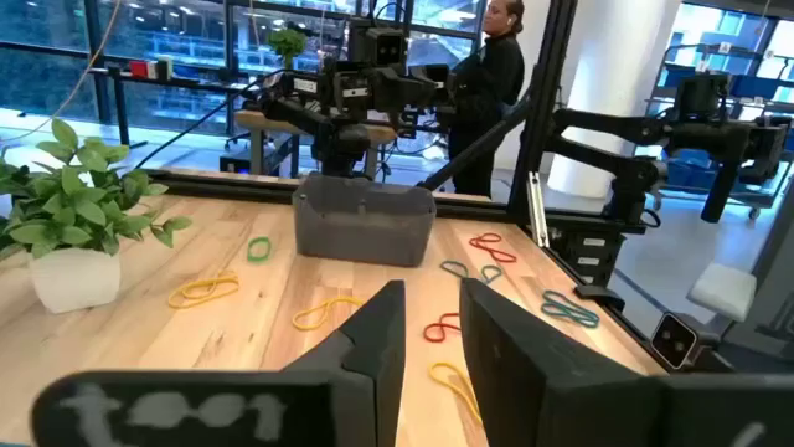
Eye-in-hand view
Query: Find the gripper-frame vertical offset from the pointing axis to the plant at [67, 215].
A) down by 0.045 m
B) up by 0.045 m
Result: A
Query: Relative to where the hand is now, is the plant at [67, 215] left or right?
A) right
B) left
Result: B
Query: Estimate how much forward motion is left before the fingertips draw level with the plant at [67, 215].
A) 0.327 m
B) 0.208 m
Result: B
